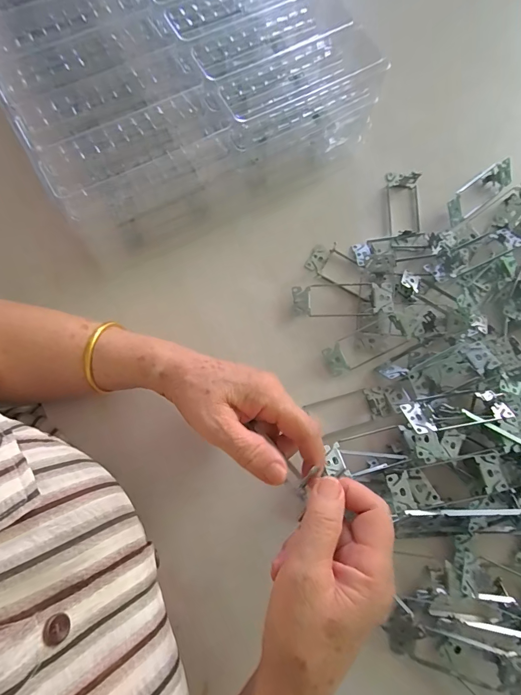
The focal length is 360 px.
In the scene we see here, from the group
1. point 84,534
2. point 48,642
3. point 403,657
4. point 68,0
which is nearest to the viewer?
point 48,642

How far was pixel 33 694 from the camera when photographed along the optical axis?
0.524 ft

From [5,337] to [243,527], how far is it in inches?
10.96

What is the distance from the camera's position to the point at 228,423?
0.856ft

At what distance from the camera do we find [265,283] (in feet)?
1.340

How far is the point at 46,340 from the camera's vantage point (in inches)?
11.96

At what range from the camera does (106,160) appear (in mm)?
338

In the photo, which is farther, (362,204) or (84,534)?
(362,204)

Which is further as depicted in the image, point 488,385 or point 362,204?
point 362,204

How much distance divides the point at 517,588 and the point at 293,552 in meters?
0.283

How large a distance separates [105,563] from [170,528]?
5.87 inches

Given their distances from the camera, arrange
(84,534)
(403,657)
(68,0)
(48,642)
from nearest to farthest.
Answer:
(48,642) < (84,534) < (403,657) < (68,0)

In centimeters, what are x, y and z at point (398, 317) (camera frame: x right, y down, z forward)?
(14.6, -3.1, 37.6)

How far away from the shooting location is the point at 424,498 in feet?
1.090

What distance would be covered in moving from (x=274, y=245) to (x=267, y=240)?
1.0 cm

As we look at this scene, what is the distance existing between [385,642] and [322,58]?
0.576 metres

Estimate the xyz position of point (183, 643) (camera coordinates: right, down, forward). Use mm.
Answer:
(-69, 266, 320)

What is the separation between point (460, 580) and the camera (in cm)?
31.6

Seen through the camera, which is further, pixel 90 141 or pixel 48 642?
pixel 90 141

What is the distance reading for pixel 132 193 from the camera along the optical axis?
1.098 ft

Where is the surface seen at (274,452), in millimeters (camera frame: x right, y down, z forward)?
(11, 78, 264)

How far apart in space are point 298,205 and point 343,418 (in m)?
0.254

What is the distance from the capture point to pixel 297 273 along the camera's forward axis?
0.412 meters
